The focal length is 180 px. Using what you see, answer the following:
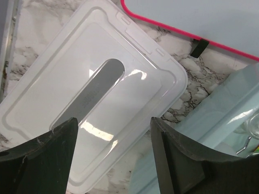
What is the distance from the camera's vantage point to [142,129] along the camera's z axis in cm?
30.3

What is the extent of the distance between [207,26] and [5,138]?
38.5 cm

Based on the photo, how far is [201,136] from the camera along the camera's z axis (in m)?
0.160

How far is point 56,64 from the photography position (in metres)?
0.293

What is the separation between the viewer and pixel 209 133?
0.511 ft

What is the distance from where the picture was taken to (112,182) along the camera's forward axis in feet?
1.029

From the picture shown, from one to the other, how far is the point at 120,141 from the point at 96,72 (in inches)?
4.94

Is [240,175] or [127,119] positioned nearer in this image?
[240,175]

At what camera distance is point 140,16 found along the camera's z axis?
0.866ft

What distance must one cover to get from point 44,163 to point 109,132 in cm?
22.6

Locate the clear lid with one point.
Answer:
[88, 97]

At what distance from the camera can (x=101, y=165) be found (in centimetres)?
30.9

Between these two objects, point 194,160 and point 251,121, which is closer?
point 194,160

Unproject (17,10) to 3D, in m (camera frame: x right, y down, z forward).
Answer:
(-0.191, -0.148, 0.292)

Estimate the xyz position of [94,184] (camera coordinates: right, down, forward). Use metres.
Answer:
(-0.062, 0.156, 0.307)

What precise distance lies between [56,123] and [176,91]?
213 millimetres

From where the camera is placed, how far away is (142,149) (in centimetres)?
30.7

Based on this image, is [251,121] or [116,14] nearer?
[251,121]
